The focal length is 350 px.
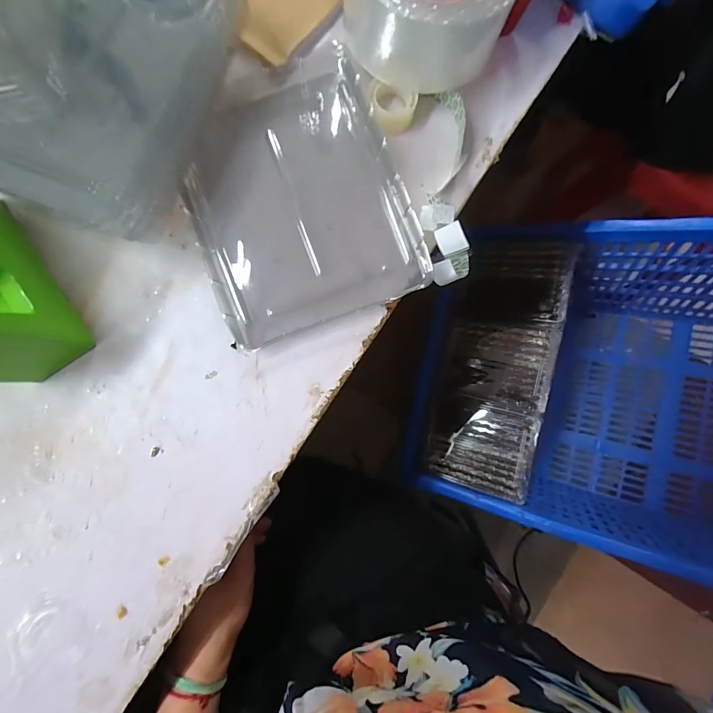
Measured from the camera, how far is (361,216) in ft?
0.851

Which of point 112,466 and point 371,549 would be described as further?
point 371,549

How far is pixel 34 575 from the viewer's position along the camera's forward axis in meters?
0.251

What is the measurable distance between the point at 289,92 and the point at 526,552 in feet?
3.673

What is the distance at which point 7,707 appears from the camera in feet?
0.794

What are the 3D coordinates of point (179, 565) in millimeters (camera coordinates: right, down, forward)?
(-126, 150, 251)

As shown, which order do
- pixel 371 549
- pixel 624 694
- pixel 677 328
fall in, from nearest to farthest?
1. pixel 624 694
2. pixel 371 549
3. pixel 677 328

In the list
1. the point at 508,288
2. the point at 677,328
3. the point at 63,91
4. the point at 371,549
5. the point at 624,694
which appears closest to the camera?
the point at 63,91

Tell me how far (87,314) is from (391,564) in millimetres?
389

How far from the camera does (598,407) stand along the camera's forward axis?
821 mm

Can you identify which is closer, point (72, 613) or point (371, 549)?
point (72, 613)

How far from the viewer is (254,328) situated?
10.08 inches

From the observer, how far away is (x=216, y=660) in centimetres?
28.7

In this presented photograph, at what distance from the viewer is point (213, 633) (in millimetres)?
285

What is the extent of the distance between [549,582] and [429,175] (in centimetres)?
107.9

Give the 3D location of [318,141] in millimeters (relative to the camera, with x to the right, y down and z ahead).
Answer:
(-28, -159, 260)

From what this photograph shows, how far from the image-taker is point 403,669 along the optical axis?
25.2 centimetres

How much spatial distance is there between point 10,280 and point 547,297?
2.032ft

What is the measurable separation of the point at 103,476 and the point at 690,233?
76.5cm

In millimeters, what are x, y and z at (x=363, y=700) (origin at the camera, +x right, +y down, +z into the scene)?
(5, 218, 223)

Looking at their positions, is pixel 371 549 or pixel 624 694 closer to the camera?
pixel 624 694

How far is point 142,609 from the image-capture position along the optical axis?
248mm

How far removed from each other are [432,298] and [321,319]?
39.1cm
